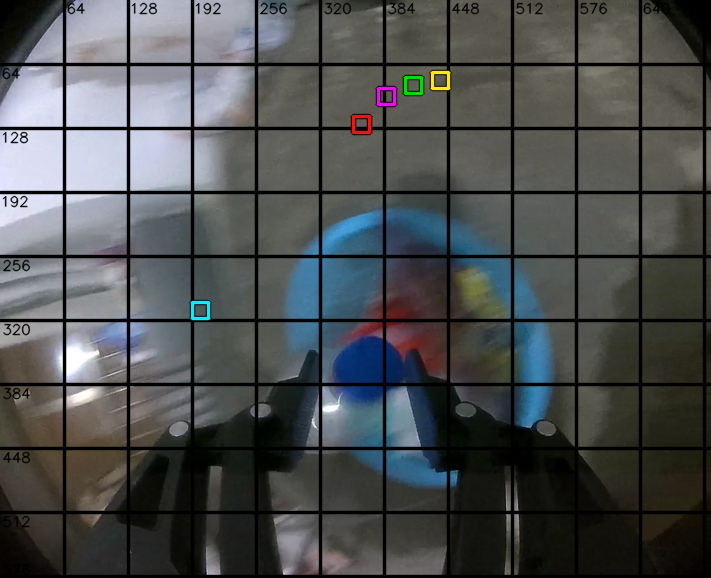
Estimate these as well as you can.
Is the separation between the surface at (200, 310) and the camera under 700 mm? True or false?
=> False
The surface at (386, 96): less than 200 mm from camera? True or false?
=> False
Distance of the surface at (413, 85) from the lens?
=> ~283 mm
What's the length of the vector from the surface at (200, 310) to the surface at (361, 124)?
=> ~931 mm
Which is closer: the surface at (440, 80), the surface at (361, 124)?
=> The surface at (440, 80)
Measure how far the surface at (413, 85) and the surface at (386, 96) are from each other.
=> ~49 mm
